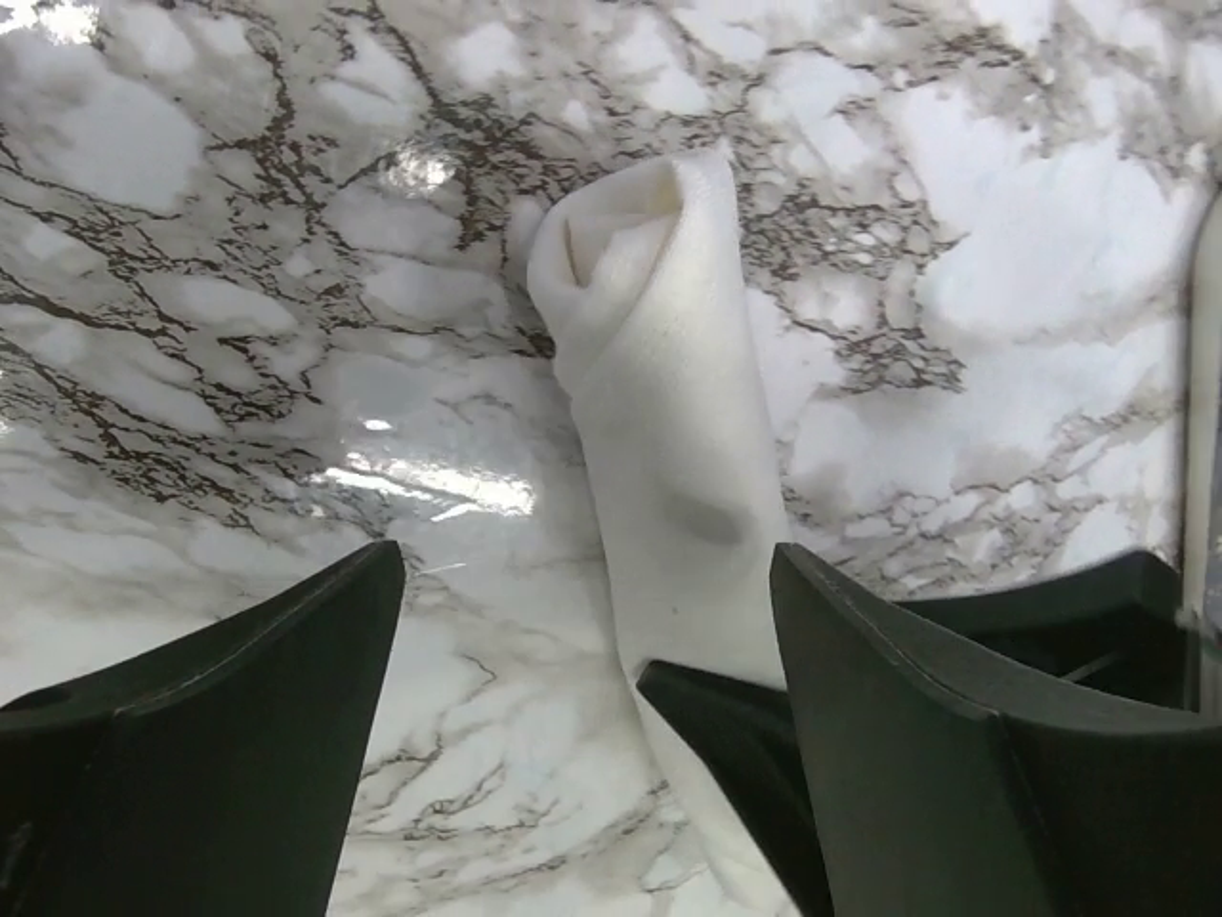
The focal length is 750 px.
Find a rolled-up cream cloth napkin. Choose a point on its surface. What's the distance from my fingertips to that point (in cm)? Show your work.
Where the fingertips would meet: pixel (584, 562), depth ≈ 14.9 cm
Rolled-up cream cloth napkin: pixel (634, 272), depth ≈ 15.4 cm
Ahead = object depth - fingertip depth = 15.4 - 14.9 = 0.5 cm
Right of the fingertips ≈ 1.0 cm
Down from the fingertips ≈ -5.9 cm
Distance = sqrt(ahead^2 + right^2 + down^2) = sqrt(0.5^2 + 1.0^2 + (-5.9)^2) = 6.0 cm
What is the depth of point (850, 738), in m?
0.104
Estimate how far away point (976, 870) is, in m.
0.068
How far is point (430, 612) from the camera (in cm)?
19.7
